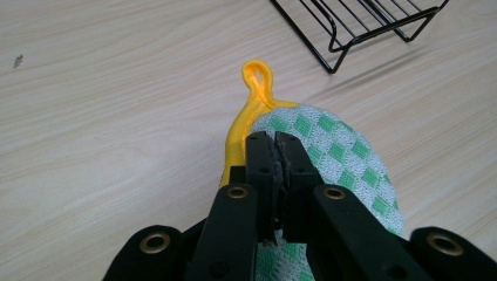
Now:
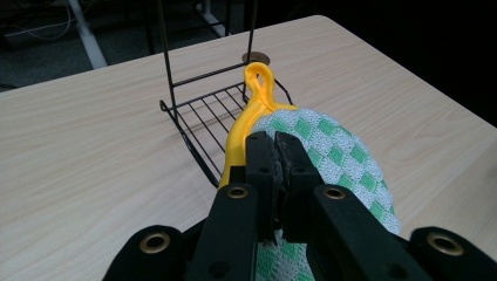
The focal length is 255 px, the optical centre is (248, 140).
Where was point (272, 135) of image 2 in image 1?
moved
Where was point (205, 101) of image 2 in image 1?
out of view
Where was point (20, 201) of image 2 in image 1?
[99, 10]
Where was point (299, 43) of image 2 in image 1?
out of view
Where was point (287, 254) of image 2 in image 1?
moved
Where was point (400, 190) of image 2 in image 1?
[478, 39]
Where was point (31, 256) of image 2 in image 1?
[116, 50]
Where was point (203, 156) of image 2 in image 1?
out of view
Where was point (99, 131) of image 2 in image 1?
out of view
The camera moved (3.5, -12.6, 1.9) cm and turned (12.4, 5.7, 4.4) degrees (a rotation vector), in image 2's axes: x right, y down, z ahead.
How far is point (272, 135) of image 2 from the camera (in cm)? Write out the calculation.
Same point in image 1: it moved, so can't triangulate
Depth ≈ 12.9 cm
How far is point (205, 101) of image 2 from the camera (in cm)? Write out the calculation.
Same point in image 1: out of view, so can't triangulate
Depth ≈ 36.5 cm
